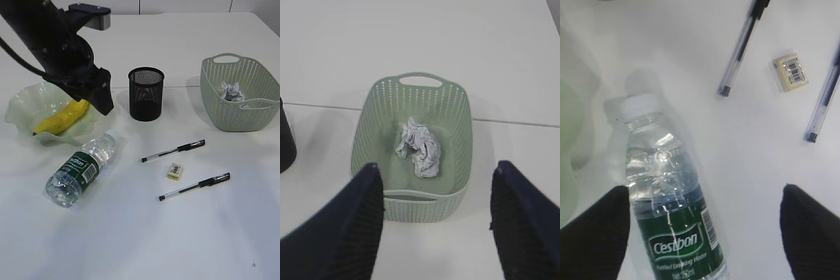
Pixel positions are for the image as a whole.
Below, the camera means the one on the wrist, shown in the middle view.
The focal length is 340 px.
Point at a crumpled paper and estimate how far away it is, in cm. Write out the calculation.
Pixel: (418, 148)
Edges: (402, 131), (439, 170)
Span in pixels = √((439 - 402)² + (170 - 131)²) = 54 px
True span ≈ 7.9 cm
Distance from the camera = focal length × true span / span in pixels = 340 × 7.9 / 54 = 49.7 cm
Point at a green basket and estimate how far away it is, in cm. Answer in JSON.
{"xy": [455, 121], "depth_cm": 55.9}
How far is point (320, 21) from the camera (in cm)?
80.3
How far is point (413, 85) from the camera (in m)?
0.547
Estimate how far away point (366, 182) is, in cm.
9.9
